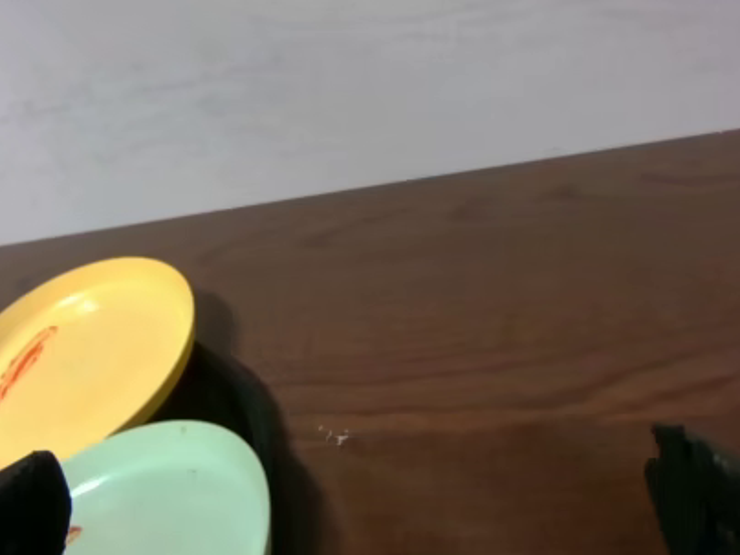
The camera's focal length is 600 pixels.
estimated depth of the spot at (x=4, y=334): 0.42 m.
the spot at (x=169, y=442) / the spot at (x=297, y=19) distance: 0.39 m.
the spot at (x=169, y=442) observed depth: 0.31 m.
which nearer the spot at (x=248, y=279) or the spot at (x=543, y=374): The spot at (x=543, y=374).
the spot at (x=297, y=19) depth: 0.53 m.
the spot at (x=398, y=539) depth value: 0.27 m.
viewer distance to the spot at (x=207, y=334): 0.44 m.
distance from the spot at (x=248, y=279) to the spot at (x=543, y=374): 0.26 m.
